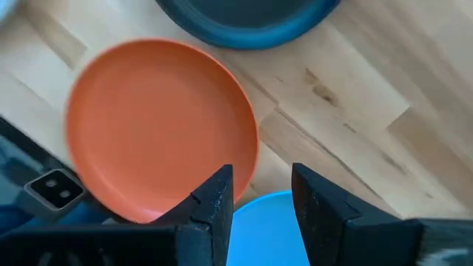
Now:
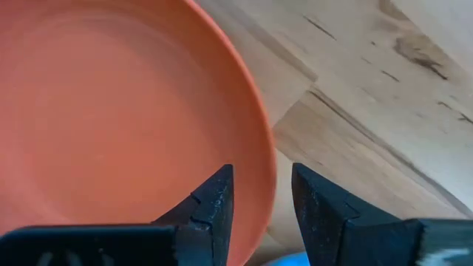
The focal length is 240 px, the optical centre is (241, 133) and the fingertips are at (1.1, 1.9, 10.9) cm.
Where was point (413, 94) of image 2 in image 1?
[323, 112]
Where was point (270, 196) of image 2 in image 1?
[253, 166]
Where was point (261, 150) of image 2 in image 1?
[251, 137]
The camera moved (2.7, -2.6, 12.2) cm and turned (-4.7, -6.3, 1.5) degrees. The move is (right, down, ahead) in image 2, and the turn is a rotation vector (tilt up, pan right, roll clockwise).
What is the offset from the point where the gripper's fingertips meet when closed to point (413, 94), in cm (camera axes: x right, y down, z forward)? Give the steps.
Same point in image 1: (323, 112)
Lens distortion: small
With the camera's turn undone = (323, 112) rotated by (4.7, 6.3, -1.5) degrees = (354, 88)
Parallax in x = 354 - 413 = -59 px
Pixels from centre = 354 - 241 = 113 px
Depth = (focal length · move right - pixels from centre · move ahead) / parallax = (240 · 2.7 - 113 · 12.2) / (-59) = (648 - 1378.6) / (-59) = -730.6 / (-59) = 12.4 cm
Right of the camera = (x - centre x) · depth / focal length = (413 - 241) · 12.4 / 240 = 8.9 cm
Down from the camera = (y - centre y) · depth / focal length = (94 - 133) · 12.4 / 240 = -2.0 cm
Offset = (right, down, depth) - fingertips = (8.9, -2.0, 12.4) - (1.1, 1.9, 10.9) = (7.8, -3.9, 1.5) cm
Would the fingertips close on that exact spot? no
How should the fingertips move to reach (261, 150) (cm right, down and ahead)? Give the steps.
Same point in image 1: (251, 137)
Lens distortion: small
With the camera's turn undone = (251, 137) rotated by (4.7, 6.3, -1.5) degrees = (278, 117)
Parallax in y = 117 - 150 = -33 px
Pixels from centre = 117 - 133 = -16 px
Depth = (focal length · move down - pixels from centre · move ahead) / parallax = (240 · (-2.6) - (-16) · 12.2) / (-33) = (-624 - (-195.2)) / (-33) = -428.8 / (-33) = 13.0 cm
Right of the camera = (x - centre x) · depth / focal length = (261 - 241) · 13.0 / 240 = 1.1 cm
Down from the camera = (y - centre y) · depth / focal length = (150 - 133) · 13.0 / 240 = 0.9 cm
Offset = (right, down, depth) - fingertips = (1.1, 0.9, 13.0) - (1.1, 1.9, 10.9) = (0.0, -1.0, 2.1) cm
Would the fingertips close on that exact spot? no
